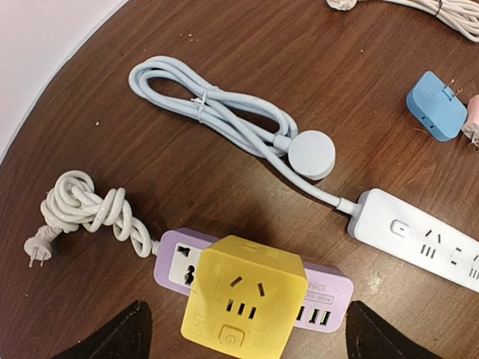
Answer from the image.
What translation vector, in m, points from the camera to the white power strip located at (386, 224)? Axes: x right, y down, z forward. Answer: (0.112, 0.030, 0.178)
